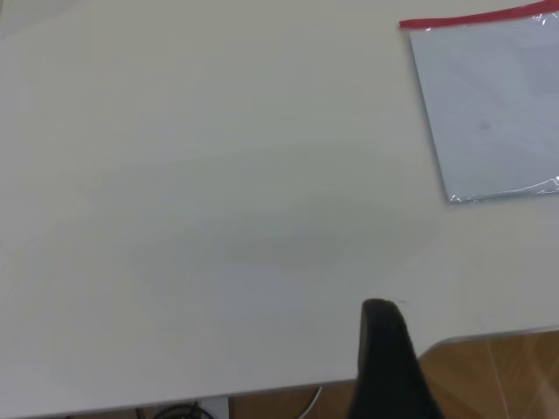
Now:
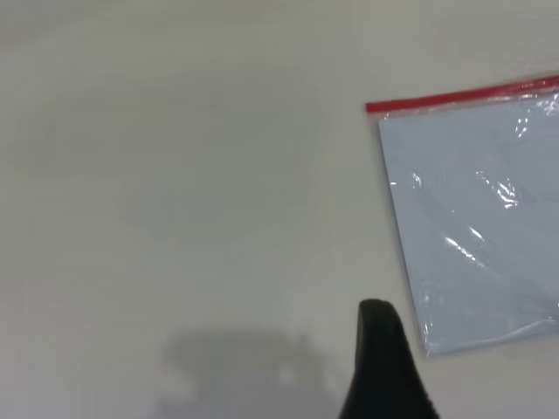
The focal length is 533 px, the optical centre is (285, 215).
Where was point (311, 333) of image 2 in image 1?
[347, 186]
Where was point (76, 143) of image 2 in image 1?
[163, 49]
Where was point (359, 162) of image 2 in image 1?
[393, 64]
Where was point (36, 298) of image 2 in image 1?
[123, 152]
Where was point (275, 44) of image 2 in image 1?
out of view
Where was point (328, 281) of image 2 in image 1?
[364, 149]
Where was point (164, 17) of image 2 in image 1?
out of view
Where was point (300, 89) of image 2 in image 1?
[345, 13]
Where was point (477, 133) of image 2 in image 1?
[495, 43]
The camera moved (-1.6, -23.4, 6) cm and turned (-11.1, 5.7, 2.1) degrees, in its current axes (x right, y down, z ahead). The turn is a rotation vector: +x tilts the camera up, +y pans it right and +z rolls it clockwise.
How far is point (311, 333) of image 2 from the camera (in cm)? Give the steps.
Match in image 1: (347, 186)
Lens distortion: small
With the camera's turn undone = (347, 186) rotated by (11.1, -5.7, -2.1) degrees = (292, 79)
Disparity in y = 79 − 333 = -254 px
Pixels from centre = 79 − 215 = -136 px
Depth = (focal length × move down − pixels from centre × move ahead) ÷ disparity = (533 × (-23.4) − (-136) × 6) ÷ (-254) = (-12472.2 − (-816)) ÷ (-254) = -11656.2 ÷ (-254) = 45.9 cm
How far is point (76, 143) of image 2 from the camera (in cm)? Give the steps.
Match in image 1: (163, 49)
Lens distortion: small
With the camera's turn undone = (163, 49) rotated by (11.1, -5.7, -2.1) degrees = (83, -74)
Disparity in y = -74 − 143 = -217 px
Pixels from centre = -74 − 215 = -289 px
Depth = (focal length × move down − pixels from centre × move ahead) ÷ disparity = (533 × (-23.4) − (-289) × 6) ÷ (-217) = (-12472.2 − (-1734)) ÷ (-217) = -10738.2 ÷ (-217) = 49.5 cm
